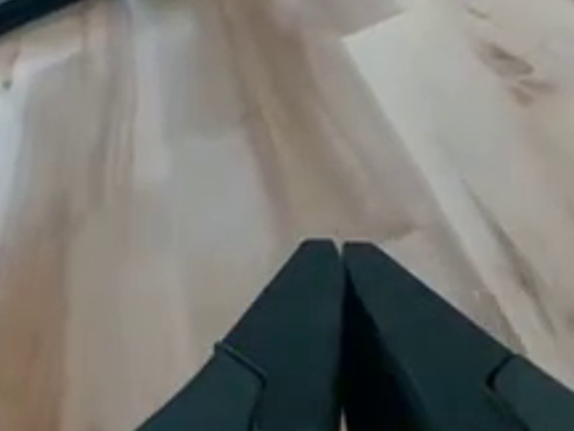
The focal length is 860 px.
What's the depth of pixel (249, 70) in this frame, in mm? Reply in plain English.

The distance from the camera to pixel (249, 70) is 402 millimetres.

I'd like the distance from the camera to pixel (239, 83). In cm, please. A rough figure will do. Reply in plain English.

Pixel (239, 83) has a depth from the camera of 40 centimetres.

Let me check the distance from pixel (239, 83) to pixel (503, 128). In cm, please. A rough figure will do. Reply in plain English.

A straight line from pixel (239, 83) to pixel (503, 128) would be 14 centimetres long.

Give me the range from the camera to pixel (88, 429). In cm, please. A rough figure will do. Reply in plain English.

The z-distance from the camera to pixel (88, 429) is 26 centimetres.

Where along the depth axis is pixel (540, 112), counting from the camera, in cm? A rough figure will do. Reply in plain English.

Pixel (540, 112) is at a depth of 30 centimetres.

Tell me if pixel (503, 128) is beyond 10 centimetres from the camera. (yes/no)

Yes.

